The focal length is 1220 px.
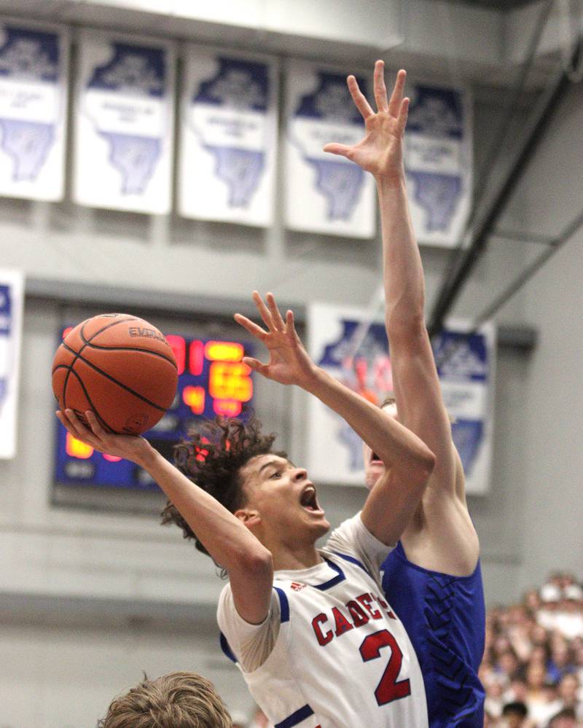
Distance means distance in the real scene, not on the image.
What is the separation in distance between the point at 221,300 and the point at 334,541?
33.2 feet

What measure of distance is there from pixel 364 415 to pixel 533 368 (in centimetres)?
1199

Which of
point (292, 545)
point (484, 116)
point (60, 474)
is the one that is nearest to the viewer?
point (292, 545)

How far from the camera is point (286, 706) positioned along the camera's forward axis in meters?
3.14

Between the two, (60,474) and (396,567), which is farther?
(60,474)

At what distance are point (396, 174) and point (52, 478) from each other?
9.72 m

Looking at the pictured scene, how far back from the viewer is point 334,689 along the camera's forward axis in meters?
3.07

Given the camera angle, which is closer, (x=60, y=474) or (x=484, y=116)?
(x=60, y=474)

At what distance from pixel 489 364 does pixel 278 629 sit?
37.0 ft

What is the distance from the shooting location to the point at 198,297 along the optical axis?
13.5m

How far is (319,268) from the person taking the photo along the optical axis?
46.6 ft

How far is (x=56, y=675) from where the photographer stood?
1267 centimetres

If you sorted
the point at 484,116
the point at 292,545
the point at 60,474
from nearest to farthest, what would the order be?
the point at 292,545
the point at 60,474
the point at 484,116

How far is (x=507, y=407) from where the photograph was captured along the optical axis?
14.8 meters

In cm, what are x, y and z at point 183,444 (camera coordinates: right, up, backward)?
(-32, -24, -357)

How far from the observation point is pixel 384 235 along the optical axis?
3.55 m

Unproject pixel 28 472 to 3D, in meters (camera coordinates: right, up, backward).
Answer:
(-2.74, -1.13, -12.72)

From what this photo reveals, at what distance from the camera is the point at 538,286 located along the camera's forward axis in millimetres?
15023

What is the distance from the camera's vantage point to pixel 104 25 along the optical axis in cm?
1345

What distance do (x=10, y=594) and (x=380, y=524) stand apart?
9.66 meters

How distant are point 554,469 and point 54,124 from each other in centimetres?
689

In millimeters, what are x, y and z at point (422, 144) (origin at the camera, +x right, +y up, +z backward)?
(1530, 2566, -14328)

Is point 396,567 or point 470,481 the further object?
point 470,481
